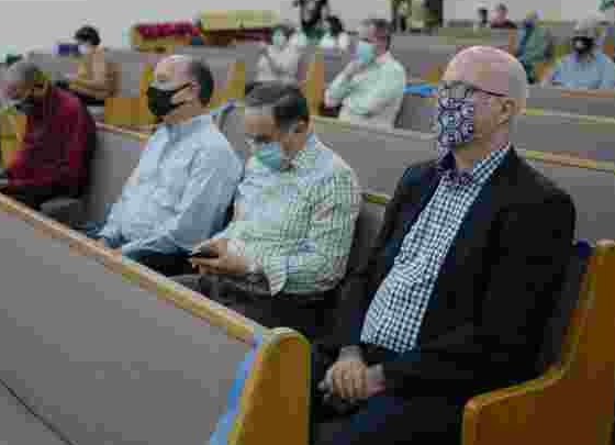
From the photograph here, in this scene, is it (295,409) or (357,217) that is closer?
(295,409)

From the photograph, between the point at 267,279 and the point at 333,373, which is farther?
the point at 267,279

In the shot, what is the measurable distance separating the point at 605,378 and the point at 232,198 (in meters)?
1.46

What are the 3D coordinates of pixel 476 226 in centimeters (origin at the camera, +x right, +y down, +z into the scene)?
(36, 1, 198)

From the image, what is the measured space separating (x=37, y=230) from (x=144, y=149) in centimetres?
127

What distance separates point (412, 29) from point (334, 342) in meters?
14.4

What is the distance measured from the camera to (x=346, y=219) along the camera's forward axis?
2.48 m

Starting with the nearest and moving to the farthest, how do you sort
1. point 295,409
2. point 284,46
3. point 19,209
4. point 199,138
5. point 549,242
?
point 295,409 → point 549,242 → point 19,209 → point 199,138 → point 284,46

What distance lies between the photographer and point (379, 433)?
74.9 inches

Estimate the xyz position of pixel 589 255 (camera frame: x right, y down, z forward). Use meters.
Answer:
(0.62, 0.07, 2.04)

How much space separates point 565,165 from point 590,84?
2.93m

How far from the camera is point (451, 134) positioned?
2.06m

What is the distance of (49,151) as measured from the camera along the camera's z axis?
406 centimetres

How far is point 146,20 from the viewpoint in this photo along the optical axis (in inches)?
515

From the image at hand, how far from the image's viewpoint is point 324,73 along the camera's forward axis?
803 centimetres

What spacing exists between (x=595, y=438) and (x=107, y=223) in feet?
6.56

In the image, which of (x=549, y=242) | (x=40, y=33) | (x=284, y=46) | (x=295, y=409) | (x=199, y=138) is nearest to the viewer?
(x=295, y=409)

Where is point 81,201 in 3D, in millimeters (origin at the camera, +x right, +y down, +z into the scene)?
(-1014, -94, 4044)

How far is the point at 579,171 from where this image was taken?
2961 millimetres

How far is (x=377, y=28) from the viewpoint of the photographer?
17.4 feet

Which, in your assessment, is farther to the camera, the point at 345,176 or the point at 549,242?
the point at 345,176

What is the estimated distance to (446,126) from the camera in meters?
2.06

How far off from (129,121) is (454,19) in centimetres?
1091
